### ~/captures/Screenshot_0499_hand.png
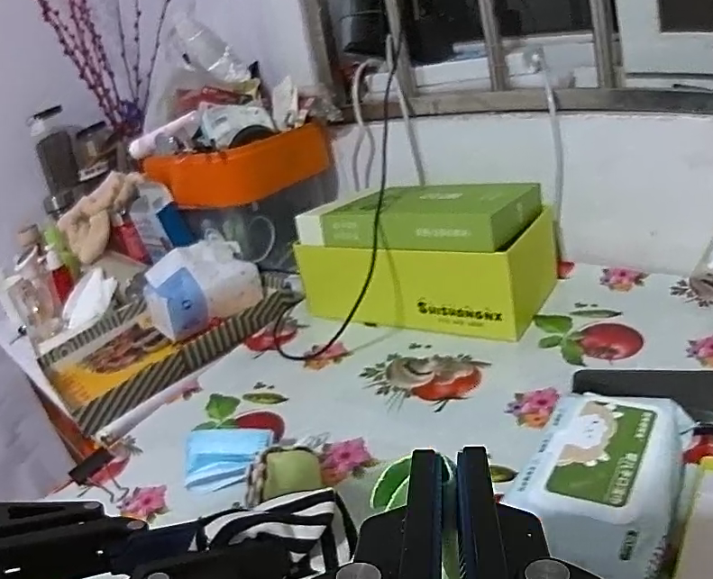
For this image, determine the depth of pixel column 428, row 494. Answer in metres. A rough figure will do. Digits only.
0.10

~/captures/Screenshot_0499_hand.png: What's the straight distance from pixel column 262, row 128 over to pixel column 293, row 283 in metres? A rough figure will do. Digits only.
0.22

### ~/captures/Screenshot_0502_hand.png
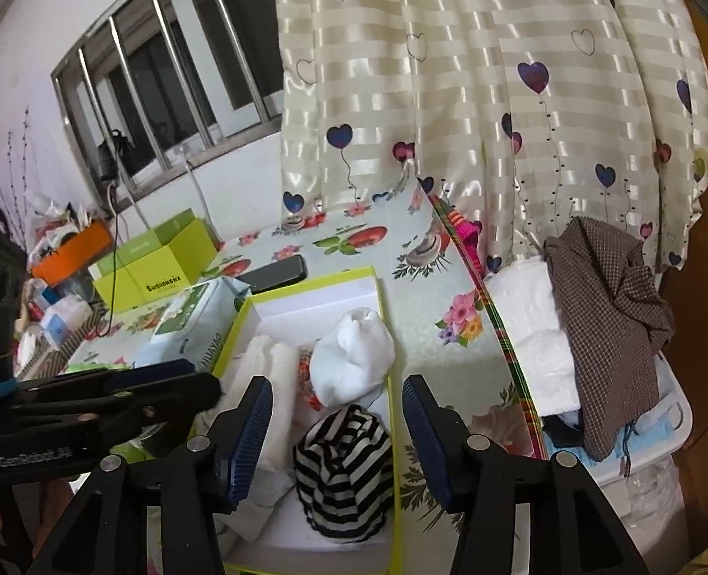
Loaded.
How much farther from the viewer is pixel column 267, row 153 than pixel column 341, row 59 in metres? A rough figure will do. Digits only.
0.17

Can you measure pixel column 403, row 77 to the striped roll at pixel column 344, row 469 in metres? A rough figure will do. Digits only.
0.52

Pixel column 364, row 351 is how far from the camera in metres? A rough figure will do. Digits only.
0.18

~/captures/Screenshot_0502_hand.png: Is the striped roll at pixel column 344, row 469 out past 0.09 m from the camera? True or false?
true

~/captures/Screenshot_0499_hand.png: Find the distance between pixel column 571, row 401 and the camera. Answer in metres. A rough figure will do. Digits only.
0.33

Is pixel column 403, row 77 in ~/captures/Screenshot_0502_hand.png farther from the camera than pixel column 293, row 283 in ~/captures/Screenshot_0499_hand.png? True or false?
false

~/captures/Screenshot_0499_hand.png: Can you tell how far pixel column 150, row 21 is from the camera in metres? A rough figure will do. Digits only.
0.89

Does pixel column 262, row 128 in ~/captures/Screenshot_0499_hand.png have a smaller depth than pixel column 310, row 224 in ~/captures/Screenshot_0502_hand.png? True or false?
false

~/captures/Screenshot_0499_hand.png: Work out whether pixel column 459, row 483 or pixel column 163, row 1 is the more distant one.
pixel column 163, row 1

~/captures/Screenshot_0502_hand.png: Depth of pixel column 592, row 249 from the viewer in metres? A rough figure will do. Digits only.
0.40

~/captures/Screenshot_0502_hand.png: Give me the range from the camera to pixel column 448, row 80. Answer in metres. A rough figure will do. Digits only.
0.43

